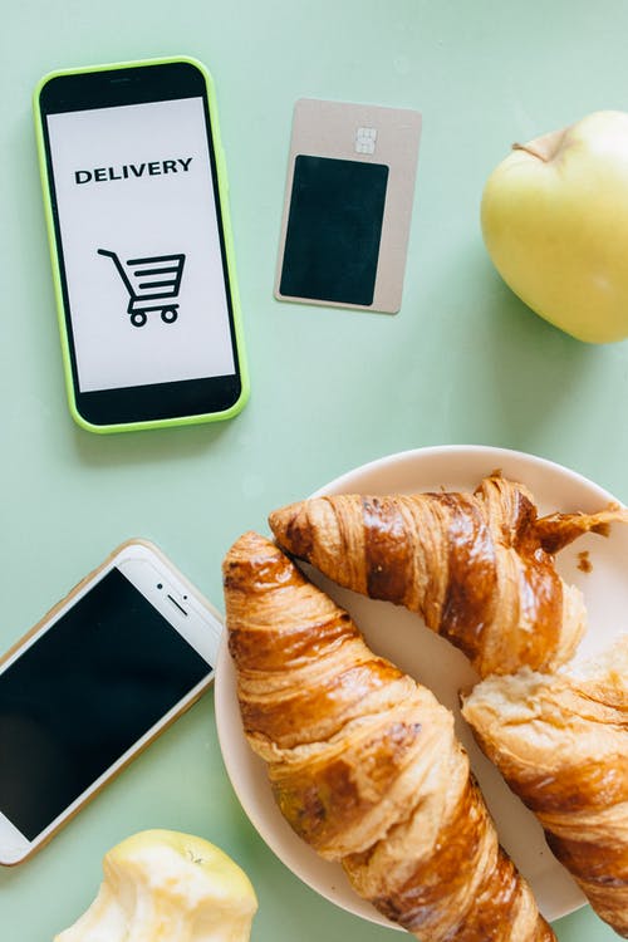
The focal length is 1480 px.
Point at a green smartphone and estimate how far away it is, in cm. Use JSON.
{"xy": [140, 245], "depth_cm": 62.4}
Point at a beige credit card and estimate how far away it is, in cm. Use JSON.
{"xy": [348, 206], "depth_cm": 62.7}
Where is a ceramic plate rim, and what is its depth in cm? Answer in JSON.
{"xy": [226, 671], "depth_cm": 58.8}
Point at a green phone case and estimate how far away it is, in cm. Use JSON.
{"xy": [225, 232], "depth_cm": 62.5}
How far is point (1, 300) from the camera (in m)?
0.634
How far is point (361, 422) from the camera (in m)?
0.631
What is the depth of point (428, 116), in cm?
63.2
